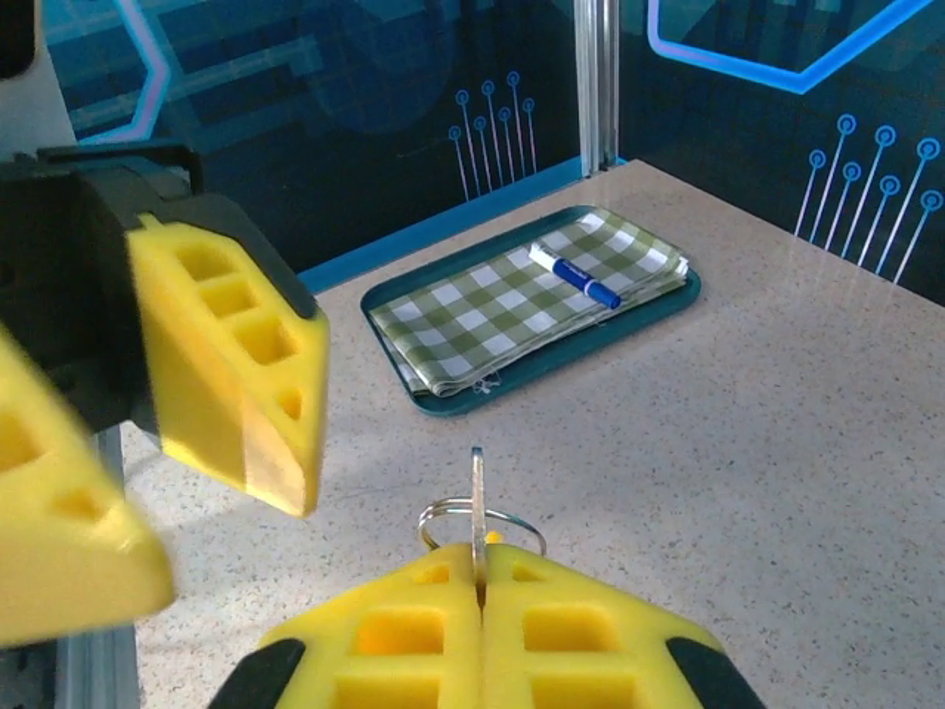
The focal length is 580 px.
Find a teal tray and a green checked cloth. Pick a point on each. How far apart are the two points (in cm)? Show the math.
Teal tray: pixel (585, 340), depth ≈ 54.1 cm
Green checked cloth: pixel (451, 333), depth ≈ 57.4 cm
Offset across the image ≈ 12.7 cm
Depth offset = 57.4 − 54.1 = 3.3 cm
Straight-line distance = √(offset across the image² + depth offset²) = √(12.7² + 3.3²) = 13.1 cm
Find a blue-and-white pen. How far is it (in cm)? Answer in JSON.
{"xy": [539, 254], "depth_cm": 62.7}
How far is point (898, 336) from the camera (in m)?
0.491
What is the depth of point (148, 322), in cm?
11.9
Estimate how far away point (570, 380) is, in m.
0.516
